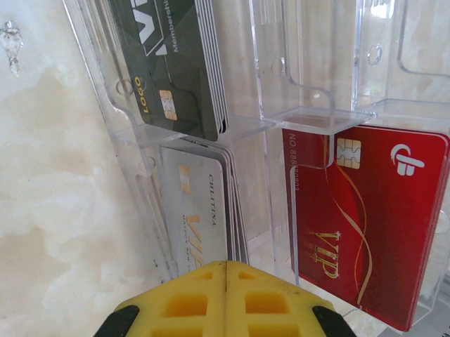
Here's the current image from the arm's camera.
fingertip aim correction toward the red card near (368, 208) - Right: 5.2 centimeters, up: 1.6 centimeters
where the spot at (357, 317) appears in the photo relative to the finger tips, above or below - Below
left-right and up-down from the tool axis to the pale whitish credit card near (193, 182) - Left: 1.2 centimeters, up: 2.5 centimeters
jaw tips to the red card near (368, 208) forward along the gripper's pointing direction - 1.6 centimeters
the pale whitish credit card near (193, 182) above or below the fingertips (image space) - Above
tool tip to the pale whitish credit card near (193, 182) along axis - 1.9 centimeters
